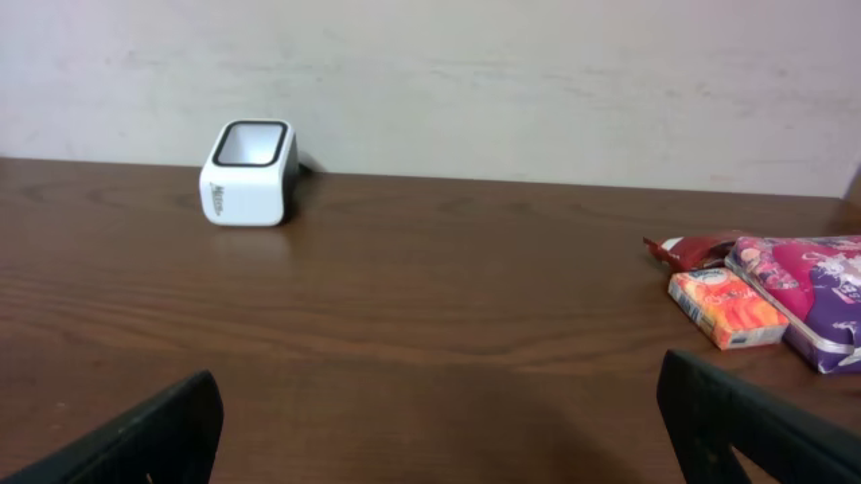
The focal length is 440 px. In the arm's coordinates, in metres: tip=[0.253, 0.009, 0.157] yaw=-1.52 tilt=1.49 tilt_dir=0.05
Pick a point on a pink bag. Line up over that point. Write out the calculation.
Pink bag: at (815, 297)
Spot straight below the gripper: below the picture
Offset right in the picture ≈ 0.297 m
Offset up in the picture ≈ 0.201 m
Picture right, in the arm's axes = (cos(yaw), sin(yaw)) = (cos(-1.52), sin(-1.52)) = (0.051, -0.999)
Picture up, in the arm's axes = (-sin(yaw), cos(yaw)) = (0.999, 0.051)
Move = offset right · picture right + offset up · picture up = 0.297 · (0.051, -0.999) + 0.201 · (0.999, 0.051) = (0.216, -0.286) m
Target = tip + move = (0.253, 0.009) + (0.216, -0.286) = (0.469, -0.277) m
Length of the move = √(0.216² + (-0.286)²) = 0.358 m
Already lined up (within 0.02 m)? 0.358 ≥ 0.02, so no
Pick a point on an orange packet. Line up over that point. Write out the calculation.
Orange packet: at (725, 307)
Spot straight below the gripper: below the picture
Offset right in the picture ≈ 0.244 m
Offset up in the picture ≈ 0.216 m
Picture right, in the arm's axes = (cos(yaw), sin(yaw)) = (cos(-1.52), sin(-1.52)) = (0.051, -0.999)
Picture up, in the arm's axes = (-sin(yaw), cos(yaw)) = (0.999, 0.051)
Move = offset right · picture right + offset up · picture up = 0.244 · (0.051, -0.999) + 0.216 · (0.999, 0.051) = (0.228, -0.233) m
Target = tip + move = (0.253, 0.009) + (0.228, -0.233) = (0.481, -0.224) m
Length of the move = √(0.228² + (-0.233)²) = 0.326 m
Already lined up (within 0.02 m)? 0.326 ≥ 0.02, so no
